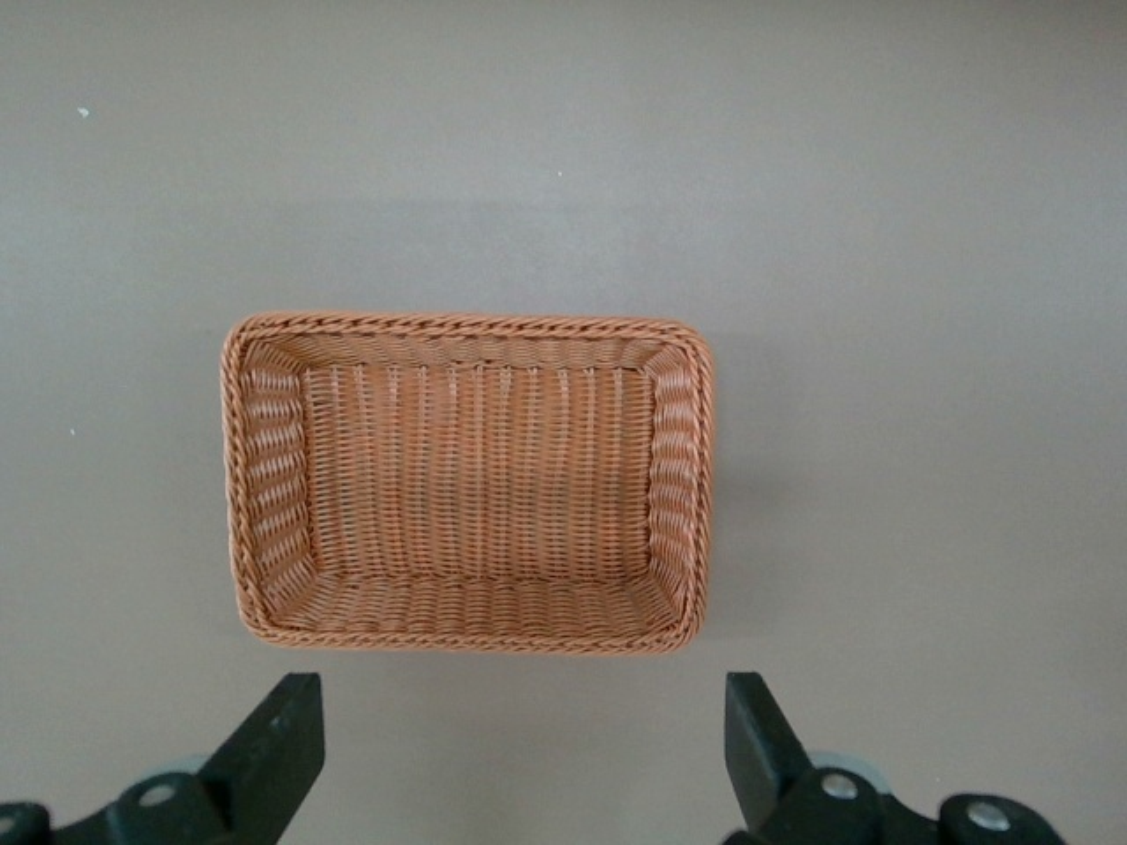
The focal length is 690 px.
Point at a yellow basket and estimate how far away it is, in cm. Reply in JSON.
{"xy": [451, 483], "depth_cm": 53.5}
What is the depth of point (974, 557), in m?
0.547
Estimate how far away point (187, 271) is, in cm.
51.9
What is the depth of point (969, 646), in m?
0.556
